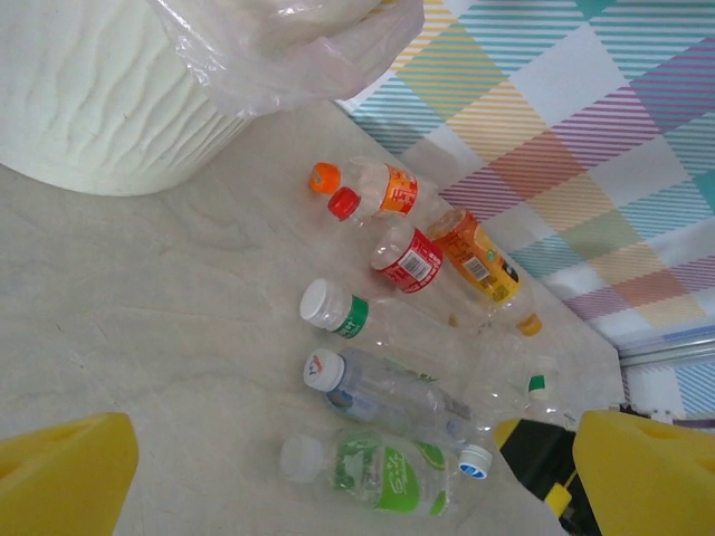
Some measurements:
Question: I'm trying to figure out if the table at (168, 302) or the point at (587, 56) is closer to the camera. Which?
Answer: The table at (168, 302) is nearer.

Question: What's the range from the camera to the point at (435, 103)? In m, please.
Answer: It's about 0.517 m away.

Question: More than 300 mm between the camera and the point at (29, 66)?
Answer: no

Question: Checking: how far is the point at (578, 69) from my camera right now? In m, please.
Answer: About 0.457 m.

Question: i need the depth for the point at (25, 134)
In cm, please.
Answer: Roughly 24.6 cm.

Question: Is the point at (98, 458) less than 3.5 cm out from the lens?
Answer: no

